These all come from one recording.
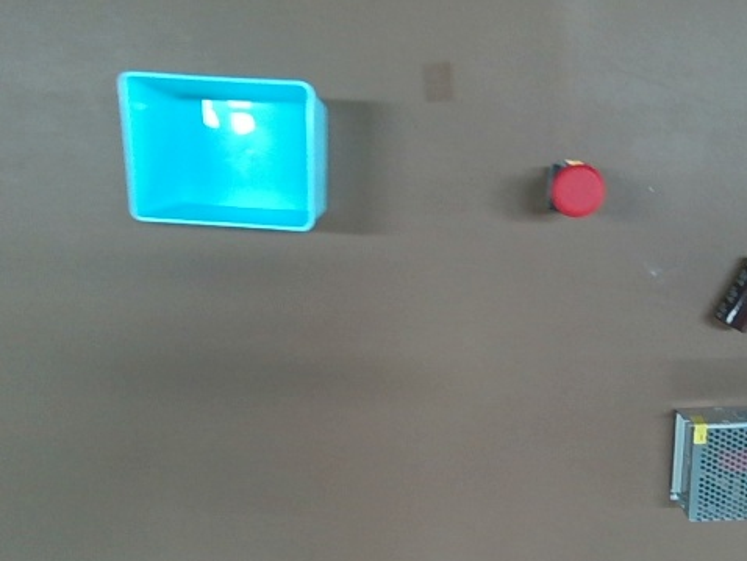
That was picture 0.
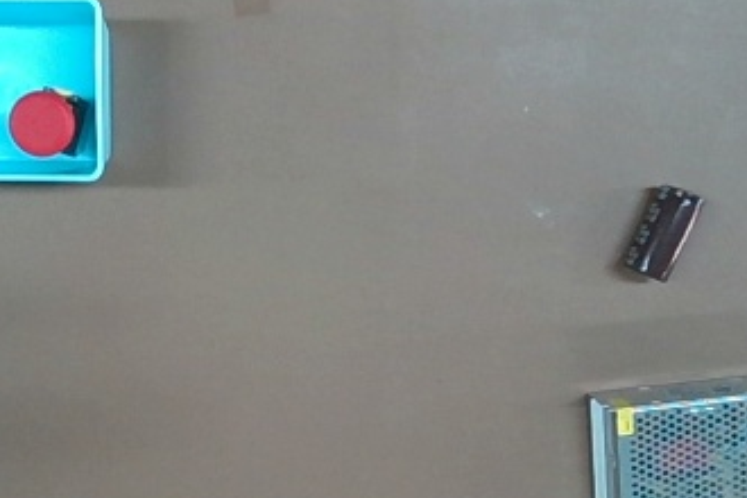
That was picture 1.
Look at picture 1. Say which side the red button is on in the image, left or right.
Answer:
left
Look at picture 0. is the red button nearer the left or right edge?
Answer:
right
